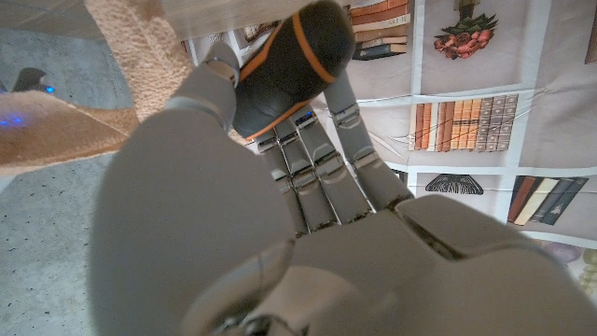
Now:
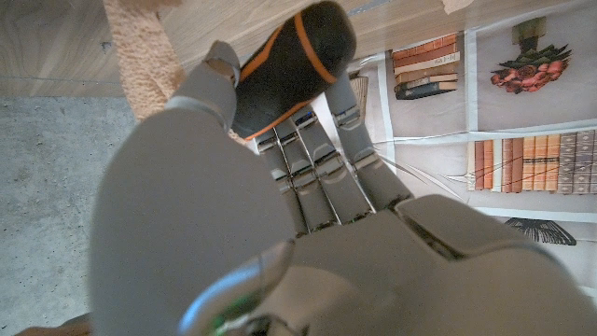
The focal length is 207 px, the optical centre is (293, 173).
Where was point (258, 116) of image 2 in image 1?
moved
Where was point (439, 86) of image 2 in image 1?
[391, 48]
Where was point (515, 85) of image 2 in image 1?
[453, 51]
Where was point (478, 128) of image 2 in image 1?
[421, 91]
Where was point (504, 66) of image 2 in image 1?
[445, 32]
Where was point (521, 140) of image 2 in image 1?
[453, 103]
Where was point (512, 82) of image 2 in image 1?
[451, 48]
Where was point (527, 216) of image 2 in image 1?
[452, 171]
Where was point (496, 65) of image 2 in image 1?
[439, 30]
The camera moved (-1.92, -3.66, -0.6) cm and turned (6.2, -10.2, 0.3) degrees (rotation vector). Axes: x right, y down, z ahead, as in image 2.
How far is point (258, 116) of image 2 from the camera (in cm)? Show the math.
In image 1: it moved, so can't triangulate
Depth ~ 12.1 cm
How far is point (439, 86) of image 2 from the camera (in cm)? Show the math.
In image 1: (391, 48)
Lens distortion: small, but non-square pixels can throw off triangulation
Depth ~ 45.8 cm
